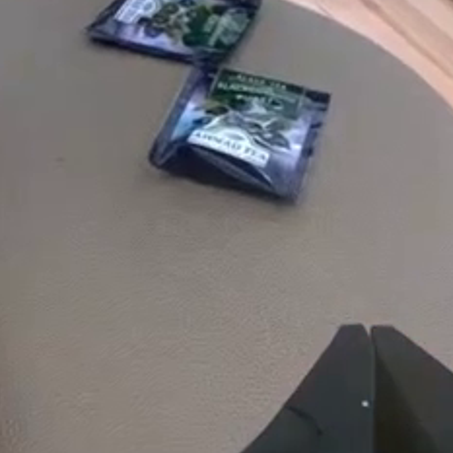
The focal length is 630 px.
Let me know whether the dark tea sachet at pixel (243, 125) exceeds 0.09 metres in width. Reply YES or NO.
NO
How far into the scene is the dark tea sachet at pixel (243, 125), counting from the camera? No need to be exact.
11 inches
